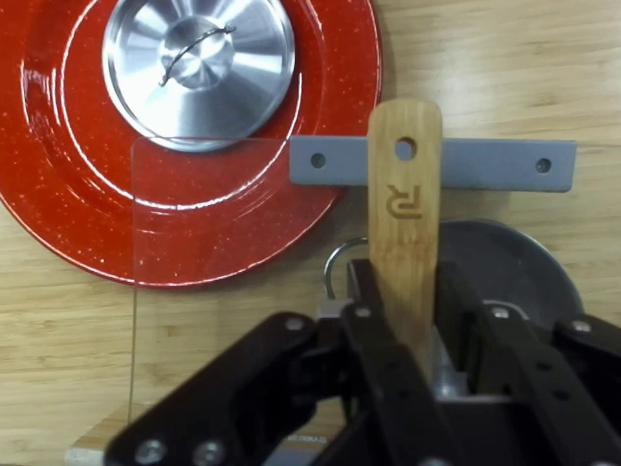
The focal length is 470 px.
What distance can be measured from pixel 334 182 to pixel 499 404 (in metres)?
0.144

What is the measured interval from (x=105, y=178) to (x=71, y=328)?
100 mm

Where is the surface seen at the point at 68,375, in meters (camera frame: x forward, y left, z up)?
(0.311, 0.157, -0.092)

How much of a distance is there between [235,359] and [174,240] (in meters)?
0.197

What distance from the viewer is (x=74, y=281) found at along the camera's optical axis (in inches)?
12.23

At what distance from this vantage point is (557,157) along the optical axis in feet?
0.694

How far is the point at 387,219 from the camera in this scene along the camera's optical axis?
0.518 ft

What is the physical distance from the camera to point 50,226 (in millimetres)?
290

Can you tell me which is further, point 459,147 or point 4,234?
point 4,234

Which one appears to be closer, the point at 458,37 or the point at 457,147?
the point at 457,147

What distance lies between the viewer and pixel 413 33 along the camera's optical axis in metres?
0.292

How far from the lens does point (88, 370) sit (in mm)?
310

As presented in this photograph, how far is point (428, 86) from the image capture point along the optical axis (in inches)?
11.47

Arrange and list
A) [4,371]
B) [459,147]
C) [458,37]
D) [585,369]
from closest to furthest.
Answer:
[585,369]
[459,147]
[458,37]
[4,371]

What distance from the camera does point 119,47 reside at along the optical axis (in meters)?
0.301

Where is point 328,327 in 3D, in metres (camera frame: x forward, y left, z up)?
(0.128, -0.005, -0.026)

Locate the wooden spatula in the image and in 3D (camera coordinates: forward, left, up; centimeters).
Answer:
(404,223), at (15.8, -3.1, 0.3)
